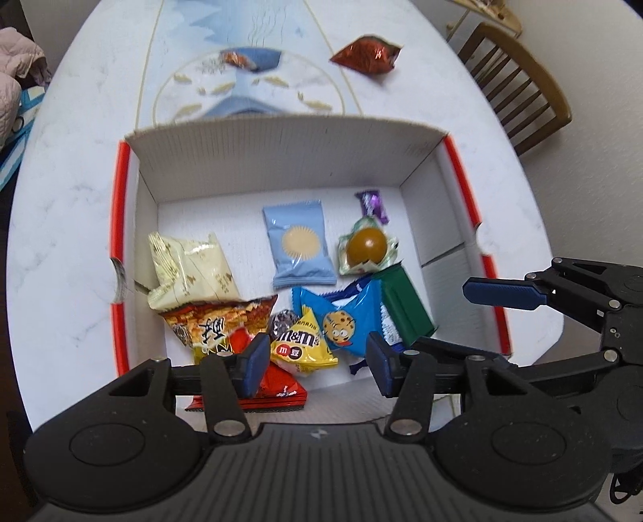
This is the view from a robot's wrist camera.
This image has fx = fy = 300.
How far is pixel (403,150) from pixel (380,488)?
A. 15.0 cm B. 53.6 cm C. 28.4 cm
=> C
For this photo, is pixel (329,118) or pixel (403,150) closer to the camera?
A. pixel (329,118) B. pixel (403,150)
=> A
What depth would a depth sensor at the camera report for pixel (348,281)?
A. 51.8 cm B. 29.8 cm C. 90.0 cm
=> B
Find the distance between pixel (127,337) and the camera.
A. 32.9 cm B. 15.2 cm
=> B
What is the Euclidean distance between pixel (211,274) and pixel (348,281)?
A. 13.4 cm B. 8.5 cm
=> A
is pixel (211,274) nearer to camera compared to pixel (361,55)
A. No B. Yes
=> B
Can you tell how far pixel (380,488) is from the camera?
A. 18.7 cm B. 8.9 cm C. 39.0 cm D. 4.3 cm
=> D
